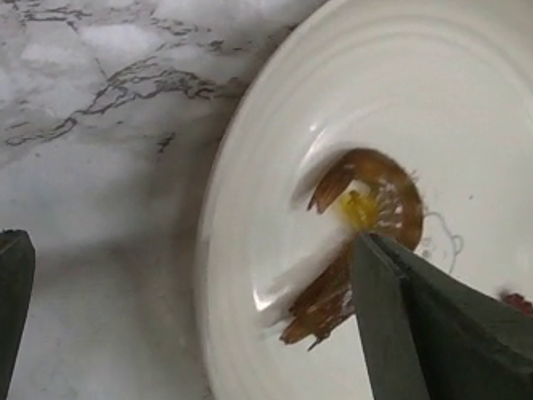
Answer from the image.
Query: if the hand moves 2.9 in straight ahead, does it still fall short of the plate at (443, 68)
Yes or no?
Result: Yes.
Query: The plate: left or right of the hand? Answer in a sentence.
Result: The lateral correction needed for the plate is to the right.
